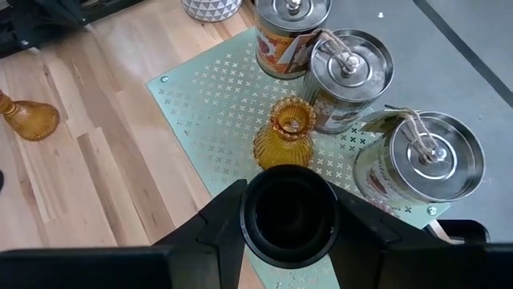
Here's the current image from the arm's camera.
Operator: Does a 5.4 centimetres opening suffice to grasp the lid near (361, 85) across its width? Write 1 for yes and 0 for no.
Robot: 0
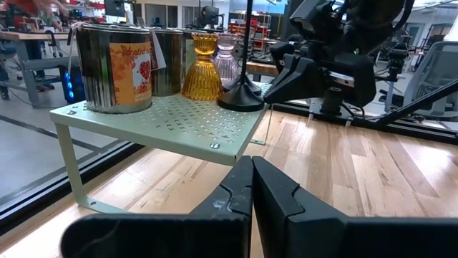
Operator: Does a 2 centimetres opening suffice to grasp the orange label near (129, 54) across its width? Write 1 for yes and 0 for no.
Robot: 0
